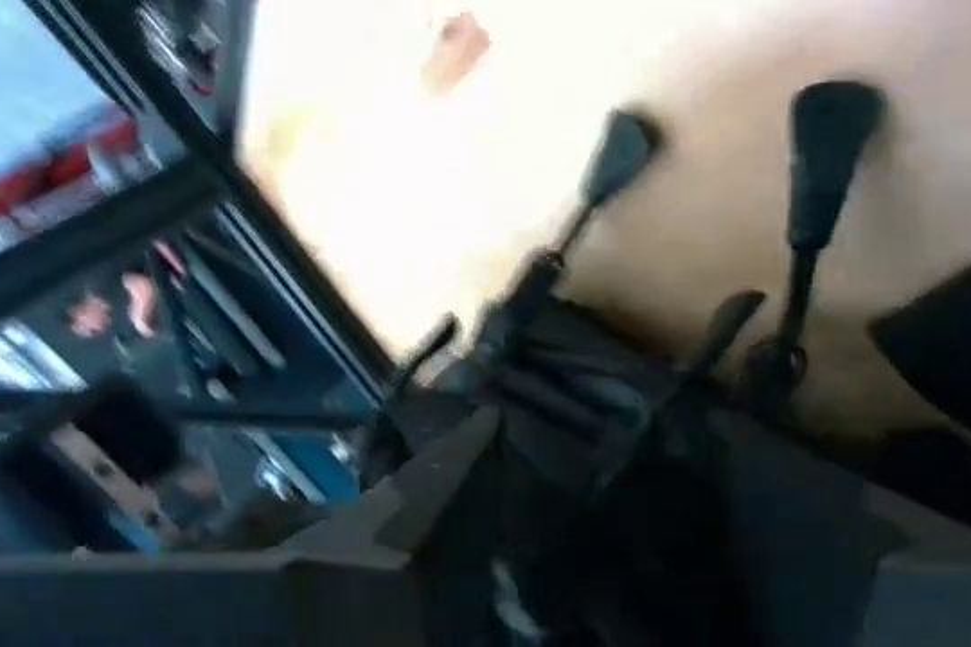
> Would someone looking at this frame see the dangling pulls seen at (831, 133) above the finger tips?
Yes.
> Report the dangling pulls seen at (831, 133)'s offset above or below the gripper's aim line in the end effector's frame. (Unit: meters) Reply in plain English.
Shift 0.053m up to line up.
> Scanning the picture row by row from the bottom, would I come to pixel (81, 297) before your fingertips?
No.
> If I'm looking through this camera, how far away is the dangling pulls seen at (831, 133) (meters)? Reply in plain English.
About 0.103m.
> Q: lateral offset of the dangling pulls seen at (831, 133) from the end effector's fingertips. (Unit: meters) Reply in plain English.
From here, 0.040m right.
